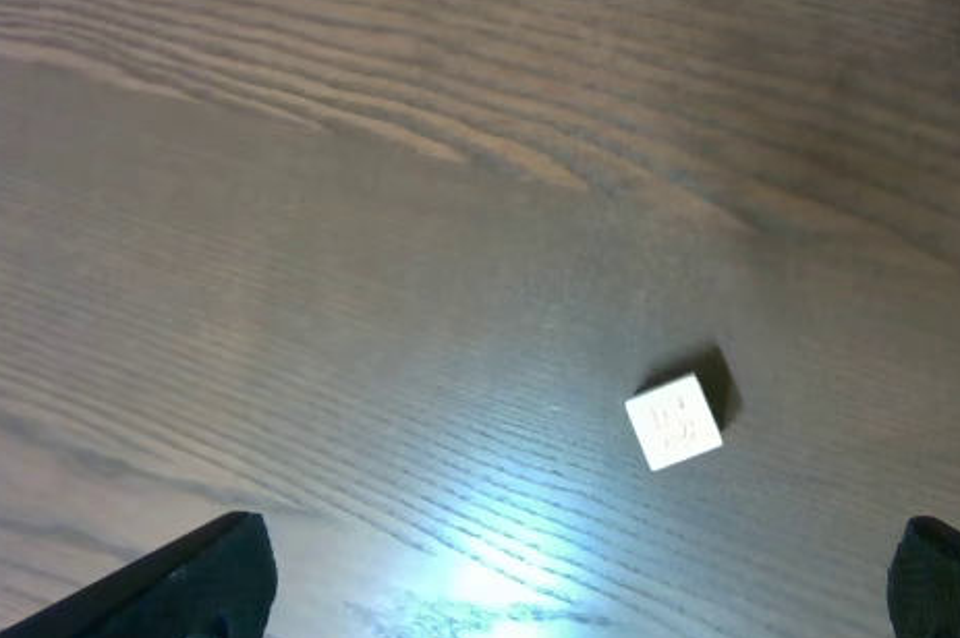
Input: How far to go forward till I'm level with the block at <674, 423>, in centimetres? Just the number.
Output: 15.2
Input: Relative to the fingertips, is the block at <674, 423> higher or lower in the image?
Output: higher
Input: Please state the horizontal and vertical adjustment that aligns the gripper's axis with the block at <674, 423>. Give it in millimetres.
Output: right 40; down 87
